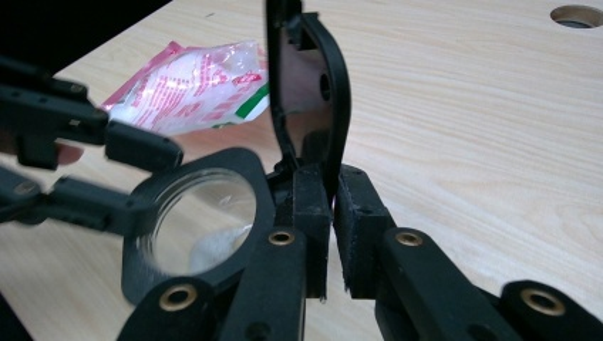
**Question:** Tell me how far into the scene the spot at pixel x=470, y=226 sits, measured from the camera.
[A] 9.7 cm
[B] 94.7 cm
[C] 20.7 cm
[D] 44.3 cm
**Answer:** C

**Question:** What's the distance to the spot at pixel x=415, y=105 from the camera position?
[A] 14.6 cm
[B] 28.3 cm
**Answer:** B

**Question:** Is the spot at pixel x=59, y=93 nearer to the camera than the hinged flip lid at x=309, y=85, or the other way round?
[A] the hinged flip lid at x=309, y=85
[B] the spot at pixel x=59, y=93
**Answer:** A

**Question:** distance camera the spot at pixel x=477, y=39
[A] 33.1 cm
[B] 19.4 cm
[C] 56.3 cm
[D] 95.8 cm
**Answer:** A

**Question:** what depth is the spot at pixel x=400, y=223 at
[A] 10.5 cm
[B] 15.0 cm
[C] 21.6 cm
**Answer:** C

